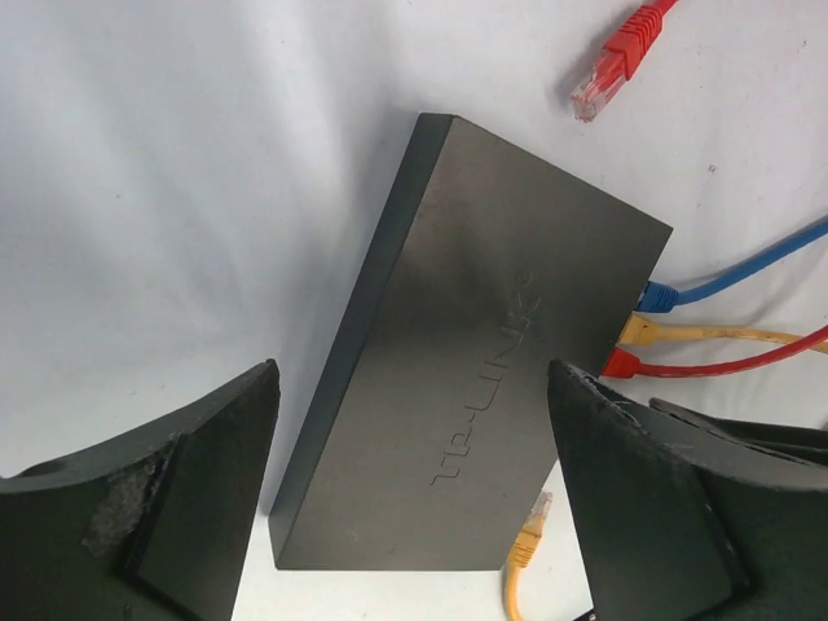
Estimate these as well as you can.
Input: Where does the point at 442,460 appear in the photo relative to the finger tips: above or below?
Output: Below.
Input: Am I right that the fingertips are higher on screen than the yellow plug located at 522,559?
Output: Yes.
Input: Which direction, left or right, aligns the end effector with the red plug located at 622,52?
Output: Right.
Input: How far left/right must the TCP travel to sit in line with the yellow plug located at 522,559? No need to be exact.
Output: 5 cm right.
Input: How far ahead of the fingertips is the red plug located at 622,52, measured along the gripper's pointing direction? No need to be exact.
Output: Roughly 9 cm.
